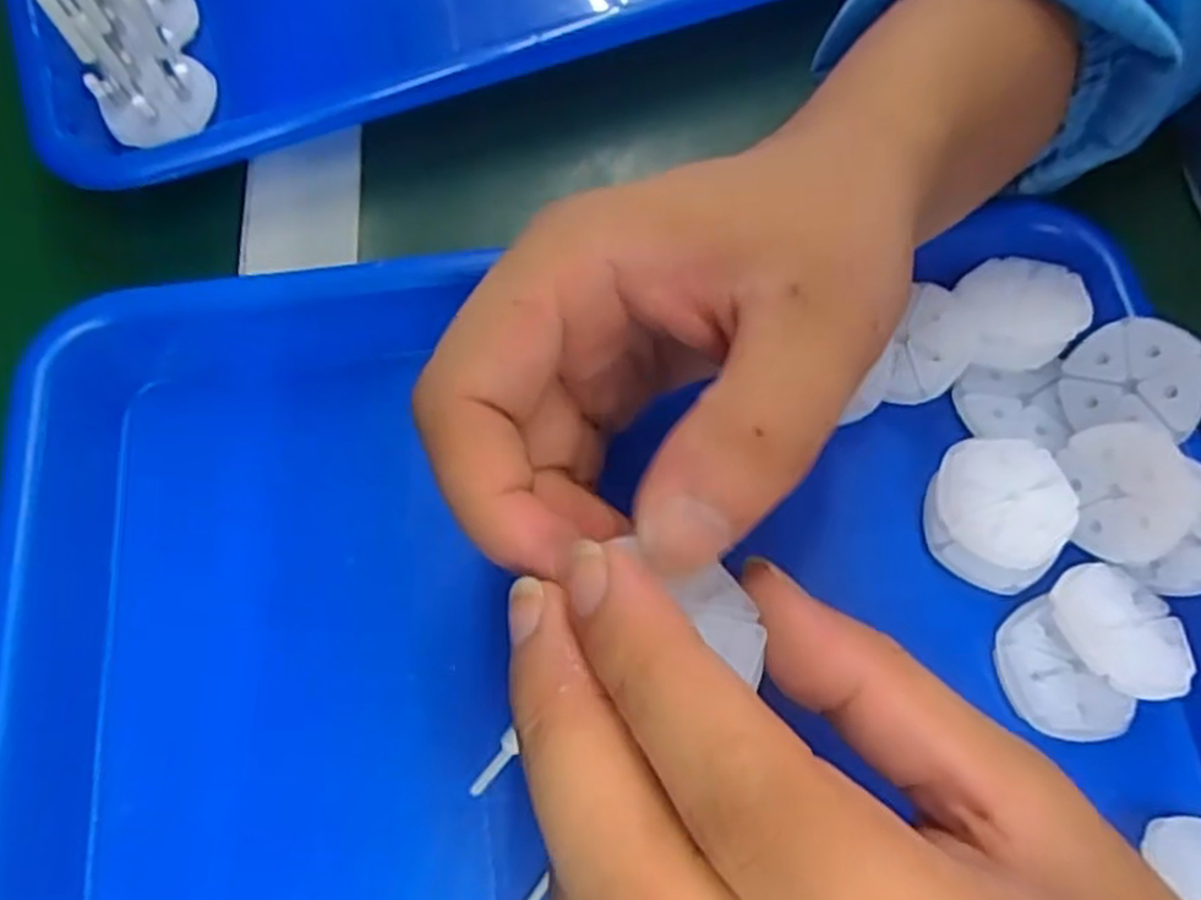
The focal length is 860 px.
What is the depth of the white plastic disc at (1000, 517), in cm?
24.3
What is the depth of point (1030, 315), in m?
0.257
